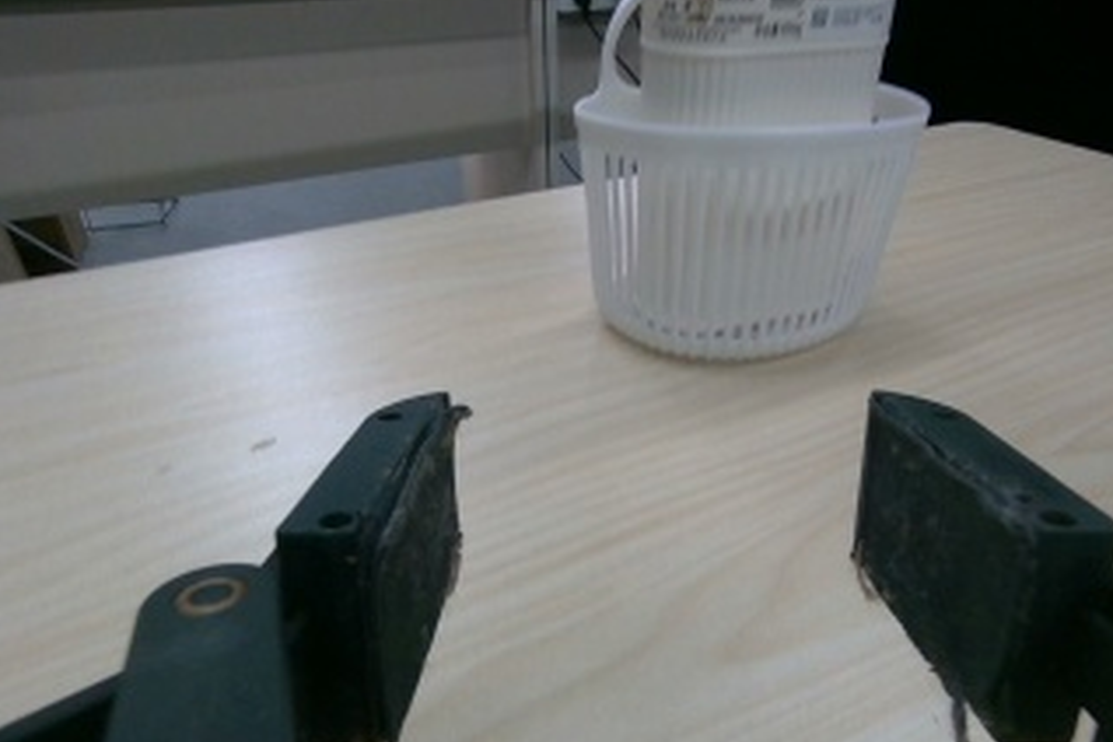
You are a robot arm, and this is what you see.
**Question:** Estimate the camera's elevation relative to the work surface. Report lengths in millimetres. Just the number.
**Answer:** 168

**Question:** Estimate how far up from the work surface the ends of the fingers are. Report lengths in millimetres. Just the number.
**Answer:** 99

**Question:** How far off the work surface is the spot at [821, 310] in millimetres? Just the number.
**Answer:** 24

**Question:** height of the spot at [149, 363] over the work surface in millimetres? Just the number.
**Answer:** 0

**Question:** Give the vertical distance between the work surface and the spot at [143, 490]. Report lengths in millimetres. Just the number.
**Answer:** 0

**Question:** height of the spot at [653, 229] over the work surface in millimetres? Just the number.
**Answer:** 61

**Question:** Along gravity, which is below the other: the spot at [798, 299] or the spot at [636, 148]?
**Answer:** spot at [798, 299]

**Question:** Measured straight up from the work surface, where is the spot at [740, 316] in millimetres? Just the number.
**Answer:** 28

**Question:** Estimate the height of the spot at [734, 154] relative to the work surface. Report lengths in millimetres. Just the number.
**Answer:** 93

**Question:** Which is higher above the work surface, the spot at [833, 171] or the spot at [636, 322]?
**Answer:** spot at [833, 171]

